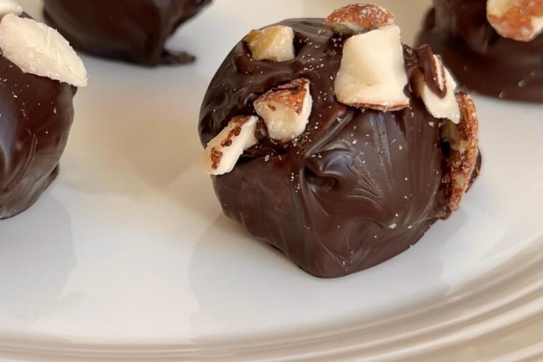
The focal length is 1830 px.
Can you estimate how long the slivered almond on chocolate at <460, 151> is? approx. 0.5 inches
Before I pick it up, is the chocolate truffle at <336, 138> wider than 2 inches? no
